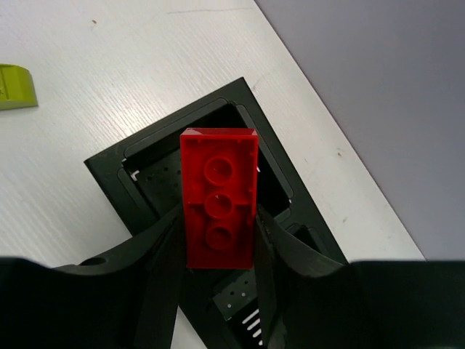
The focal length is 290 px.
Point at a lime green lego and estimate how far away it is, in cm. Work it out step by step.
Location: (17, 86)
Endpoints: (18, 66), (18, 107)
Size in the image = 107 - 66 = 41 px
True size ≈ 3.5 cm
Distance from the camera = focal length * true size / size in the image = 290 * 3.5 / 41 = 24.8 cm
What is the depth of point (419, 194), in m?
0.32
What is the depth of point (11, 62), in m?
0.25
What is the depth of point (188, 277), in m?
0.16
